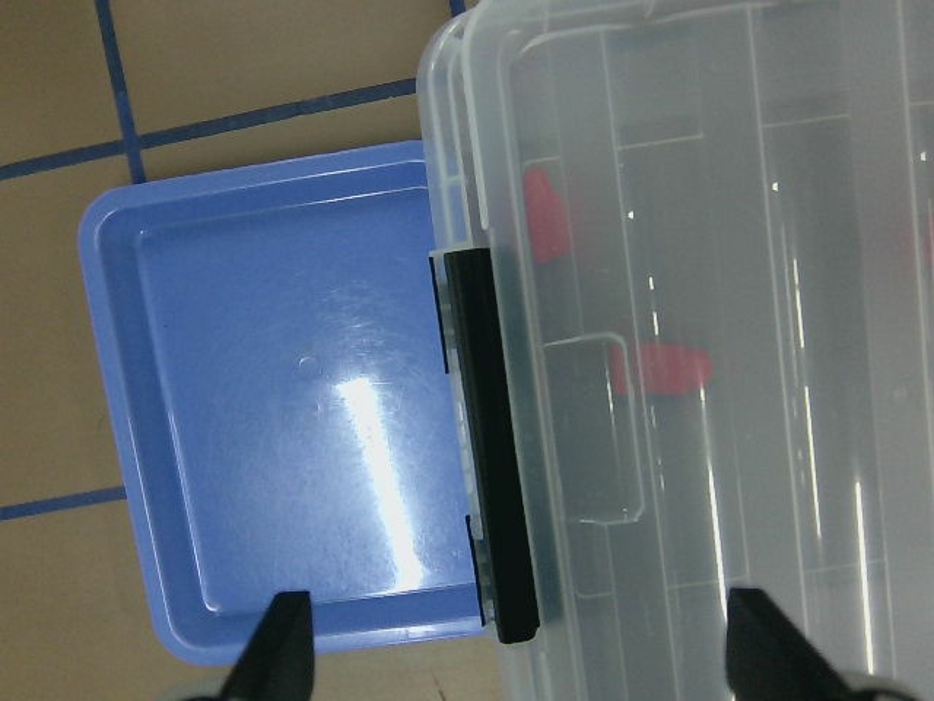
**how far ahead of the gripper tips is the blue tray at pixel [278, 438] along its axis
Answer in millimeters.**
319 millimeters forward.

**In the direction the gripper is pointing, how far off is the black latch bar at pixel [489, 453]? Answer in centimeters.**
14.1 centimeters in the pointing direction.

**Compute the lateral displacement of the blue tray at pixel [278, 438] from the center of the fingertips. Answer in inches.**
It comes to 5.9 inches to the left.

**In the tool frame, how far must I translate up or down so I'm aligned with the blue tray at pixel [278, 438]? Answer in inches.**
The gripper should go 1.5 inches down.

